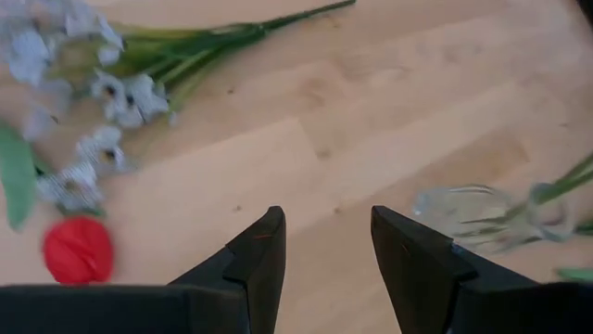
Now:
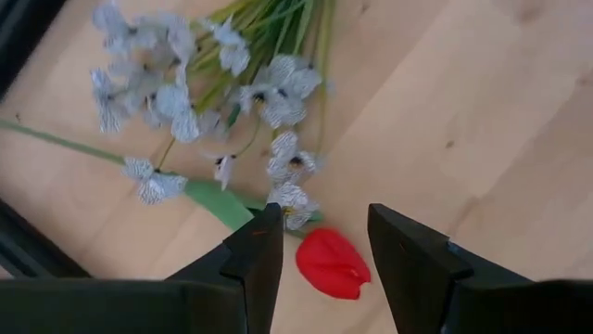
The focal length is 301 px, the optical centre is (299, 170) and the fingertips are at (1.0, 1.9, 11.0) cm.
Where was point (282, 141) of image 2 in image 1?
[106, 132]
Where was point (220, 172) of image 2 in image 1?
[30, 121]
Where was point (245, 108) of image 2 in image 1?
[94, 92]
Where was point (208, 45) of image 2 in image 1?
[98, 38]
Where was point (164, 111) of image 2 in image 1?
[15, 46]
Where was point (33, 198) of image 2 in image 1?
out of view
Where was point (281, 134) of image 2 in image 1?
[108, 127]
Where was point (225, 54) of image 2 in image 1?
[102, 46]
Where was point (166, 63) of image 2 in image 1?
[54, 28]
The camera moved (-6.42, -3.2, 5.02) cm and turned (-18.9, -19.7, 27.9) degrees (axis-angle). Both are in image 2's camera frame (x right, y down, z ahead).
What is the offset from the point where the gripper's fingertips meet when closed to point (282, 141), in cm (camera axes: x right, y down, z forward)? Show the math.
In image 1: (106, 132)
Lens distortion: small
With the camera's turn undone = (106, 132) rotated by (18.9, 19.7, -27.9) degrees = (203, 106)
Parallax in x = 203 - 282 = -79 px
Pixels from centre = 203 - 299 = -96 px
Depth = (focal length × move right - pixels from centre × move ahead) / parallax = (301 × (-6.42) - (-96) × 5.02) / (-79) = (-1932.42 - (-481.92)) / (-79) = -1450.5 / (-79) = 18.4 cm
Right of the camera = (x - centre x) × depth / focal length = (282 - 299) × 18.4 / 301 = -1.0 cm
Down from the camera = (y - centre y) × depth / focal length = (141 - 170) × 18.4 / 301 = -1.8 cm
Offset = (right, down, depth) - fingertips = (-1.0, -1.8, 18.4) - (1.0, 1.9, 11.0) = (-2.0, -3.7, 7.4) cm
Between the fingers? no
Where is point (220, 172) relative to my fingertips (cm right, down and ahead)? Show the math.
In image 1: (30, 121)
Lens distortion: small
With the camera's turn undone = (30, 121) rotated by (18.9, 19.7, -27.9) degrees = (154, 128)
Parallax in x = 154 - 220 = -66 px
Pixels from centre = 154 - 299 = -145 px
Depth = (focal length × move right - pixels from centre × move ahead) / parallax = (301 × (-6.42) - (-145) × 5.02) / (-66) = (-1932.42 - (-727.9)) / (-66) = -1204.52 / (-66) = 18.3 cm
Right of the camera = (x - centre x) × depth / focal length = (220 - 299) × 18.3 / 301 = -4.8 cm
Down from the camera = (y - centre y) × depth / focal length = (172 - 170) × 18.3 / 301 = 0.1 cm
Offset = (right, down, depth) - fingertips = (-4.8, 0.1, 18.3) - (1.0, 1.9, 11.0) = (-5.8, -1.8, 7.3) cm
Between the fingers? no
